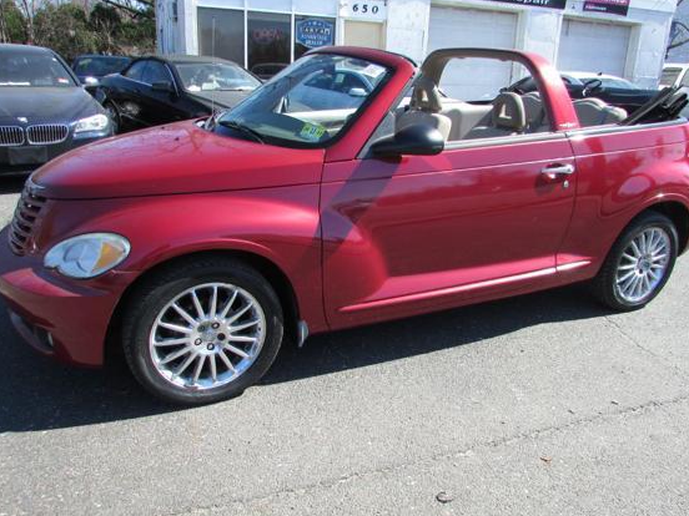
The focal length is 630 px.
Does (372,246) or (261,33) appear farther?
(261,33)

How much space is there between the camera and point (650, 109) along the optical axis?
4.33 meters

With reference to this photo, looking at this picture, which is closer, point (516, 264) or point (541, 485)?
point (541, 485)

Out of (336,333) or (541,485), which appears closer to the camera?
(541,485)

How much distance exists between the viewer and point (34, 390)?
3.07 m

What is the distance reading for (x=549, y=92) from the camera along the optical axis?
3796mm

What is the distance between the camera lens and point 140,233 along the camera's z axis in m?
2.70

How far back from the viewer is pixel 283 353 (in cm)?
359

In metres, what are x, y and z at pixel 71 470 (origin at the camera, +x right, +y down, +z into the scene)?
(-1.10, 0.86, 2.56)

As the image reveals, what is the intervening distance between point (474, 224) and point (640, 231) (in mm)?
1419

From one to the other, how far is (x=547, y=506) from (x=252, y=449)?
4.06 feet

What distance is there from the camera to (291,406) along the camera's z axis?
10.1 feet

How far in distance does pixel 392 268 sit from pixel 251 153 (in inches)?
36.6

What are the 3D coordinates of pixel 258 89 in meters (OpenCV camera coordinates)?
(-0.54, -1.07, 4.01)

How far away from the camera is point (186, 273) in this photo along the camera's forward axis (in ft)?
9.20

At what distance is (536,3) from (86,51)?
22063mm

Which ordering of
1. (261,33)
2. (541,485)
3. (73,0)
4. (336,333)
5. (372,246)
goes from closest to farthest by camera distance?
1. (541,485)
2. (372,246)
3. (336,333)
4. (261,33)
5. (73,0)

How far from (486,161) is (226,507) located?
7.15 ft

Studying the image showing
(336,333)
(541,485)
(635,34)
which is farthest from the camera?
(635,34)

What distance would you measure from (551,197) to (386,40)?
15.3 m

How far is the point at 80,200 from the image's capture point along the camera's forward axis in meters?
2.80

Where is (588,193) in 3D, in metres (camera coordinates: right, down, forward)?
(1.47, -0.39, 3.80)

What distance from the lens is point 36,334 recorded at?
2863mm
